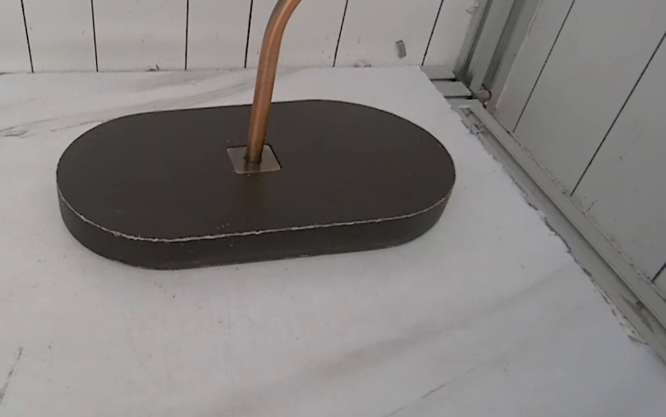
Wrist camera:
- camera range to the spot at (443, 387) (cm): 24
- camera range to the spot at (531, 103) (cm): 47
- the spot at (248, 221) / the spot at (321, 212) distance (cm): 4
- camera depth of the spot at (321, 212) (cm): 27
- the spot at (406, 52) camera distance (cm): 50
